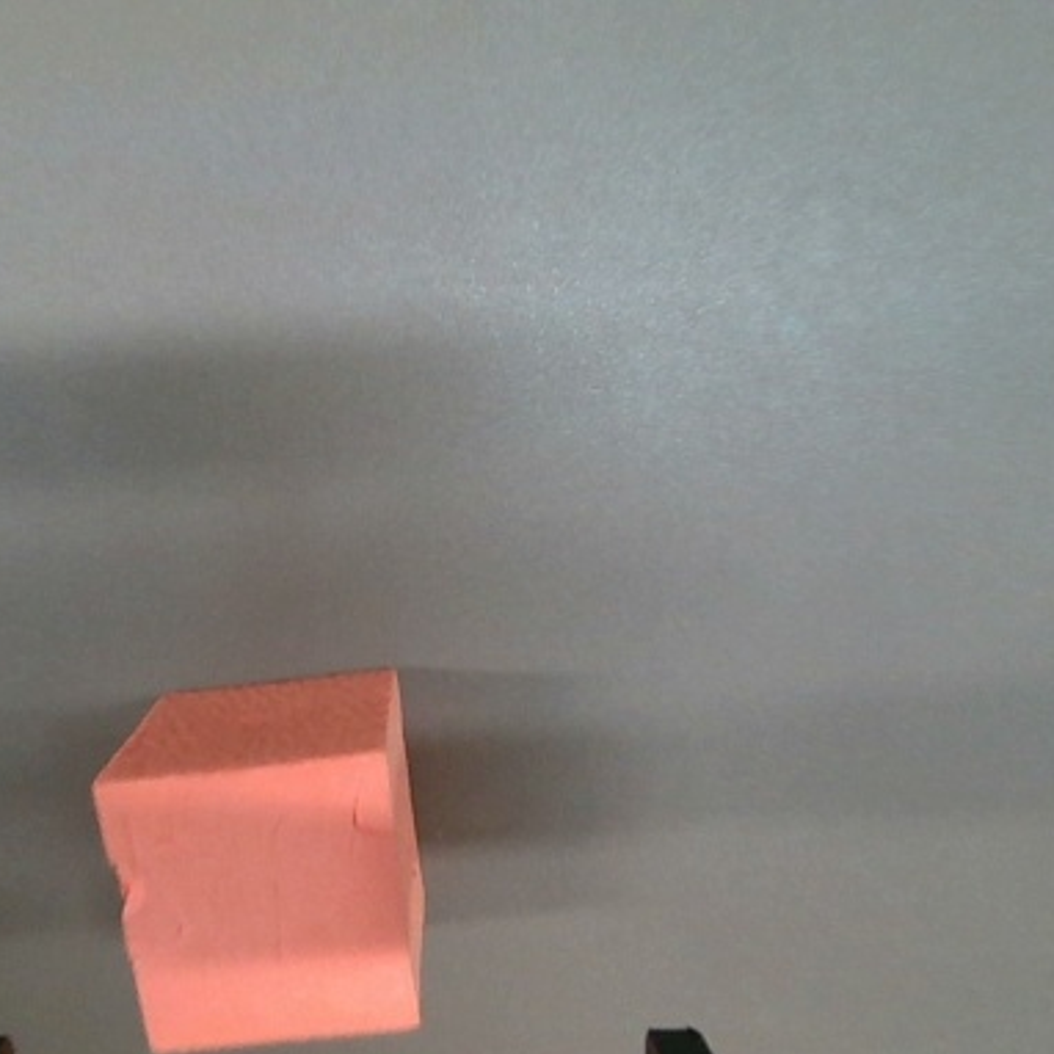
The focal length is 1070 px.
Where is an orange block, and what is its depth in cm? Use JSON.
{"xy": [252, 804], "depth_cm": 21.3}
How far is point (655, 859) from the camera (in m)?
0.28
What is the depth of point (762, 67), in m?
0.23
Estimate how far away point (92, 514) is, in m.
0.26
